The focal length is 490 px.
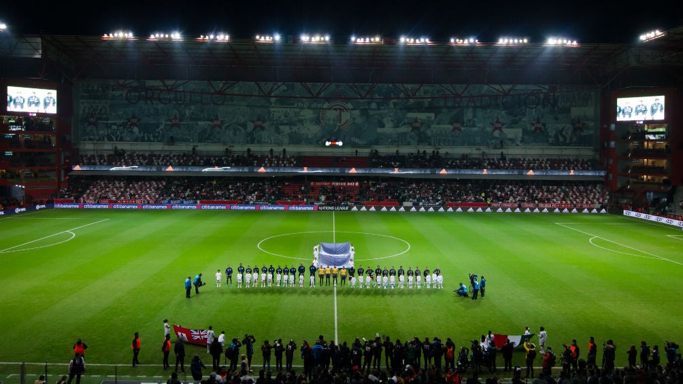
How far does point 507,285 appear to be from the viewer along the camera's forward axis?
25.1m

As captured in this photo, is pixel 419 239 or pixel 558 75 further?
pixel 558 75

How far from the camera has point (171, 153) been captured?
208ft

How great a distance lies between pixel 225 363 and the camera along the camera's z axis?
16.5 m

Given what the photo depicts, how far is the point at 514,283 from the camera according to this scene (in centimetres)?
2556

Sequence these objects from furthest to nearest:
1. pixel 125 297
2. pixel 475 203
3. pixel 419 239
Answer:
1. pixel 475 203
2. pixel 419 239
3. pixel 125 297

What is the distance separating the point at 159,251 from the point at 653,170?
53.4 meters

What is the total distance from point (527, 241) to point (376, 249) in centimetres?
1217

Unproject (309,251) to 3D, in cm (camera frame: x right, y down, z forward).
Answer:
(-209, 395, 3241)

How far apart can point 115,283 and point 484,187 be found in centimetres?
4745

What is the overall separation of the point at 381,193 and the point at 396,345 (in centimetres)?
4472

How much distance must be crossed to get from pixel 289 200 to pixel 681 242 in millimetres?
37751

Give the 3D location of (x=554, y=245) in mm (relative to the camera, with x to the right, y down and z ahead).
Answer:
(15603, 3882, 35906)

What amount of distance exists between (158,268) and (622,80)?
184 ft

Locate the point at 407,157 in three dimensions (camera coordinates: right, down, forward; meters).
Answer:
(8.53, -4.51, 63.75)

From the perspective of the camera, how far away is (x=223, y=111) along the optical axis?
63.5 metres

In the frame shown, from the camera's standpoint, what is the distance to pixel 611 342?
50.8 feet

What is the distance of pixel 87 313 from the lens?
2031 centimetres

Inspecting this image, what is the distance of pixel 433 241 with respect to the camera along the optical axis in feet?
120

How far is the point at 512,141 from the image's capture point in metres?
64.2

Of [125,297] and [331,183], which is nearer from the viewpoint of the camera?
[125,297]

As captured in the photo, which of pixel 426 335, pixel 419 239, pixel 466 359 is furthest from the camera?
pixel 419 239

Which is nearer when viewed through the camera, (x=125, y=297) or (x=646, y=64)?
(x=125, y=297)
